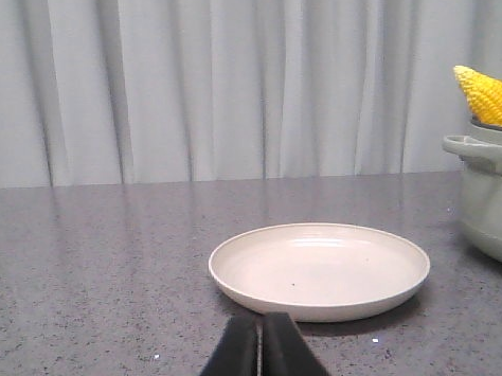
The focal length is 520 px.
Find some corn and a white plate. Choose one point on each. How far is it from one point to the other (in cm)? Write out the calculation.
Corn: at (496, 103), depth ≈ 50.7 cm
White plate: at (312, 271), depth ≈ 49.7 cm
Offset in the image plane ≈ 23.9 cm
Depth offset = 50.7 - 49.7 = 1.0 cm
Total distance = √(offset in the image plane² + depth offset²) = √(23.9² + 1.0²) = 23.9 cm
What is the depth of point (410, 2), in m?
0.86
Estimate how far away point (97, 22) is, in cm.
84.9
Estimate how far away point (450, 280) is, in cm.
48.4
